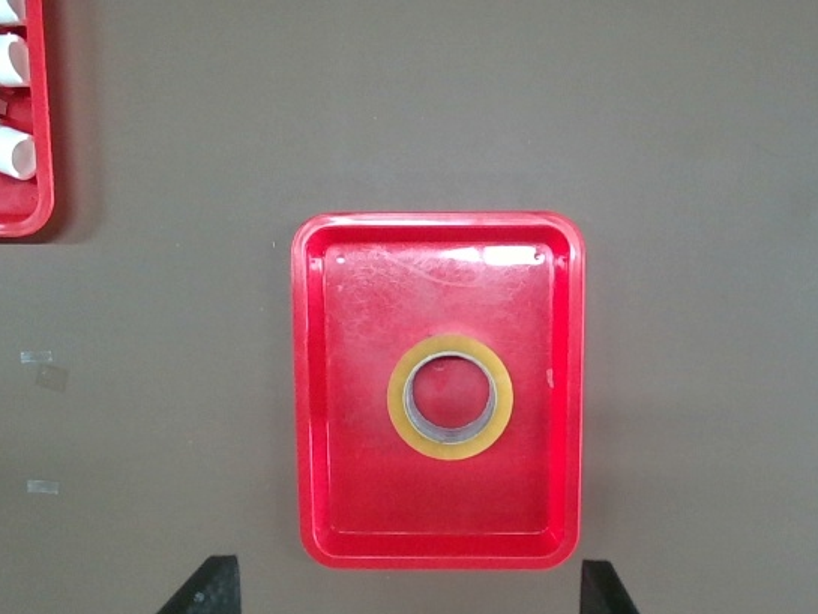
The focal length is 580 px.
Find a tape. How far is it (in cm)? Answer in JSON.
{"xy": [445, 443], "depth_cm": 51.7}
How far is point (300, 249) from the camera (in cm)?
52.4
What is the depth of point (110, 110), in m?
0.544
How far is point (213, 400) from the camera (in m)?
0.570
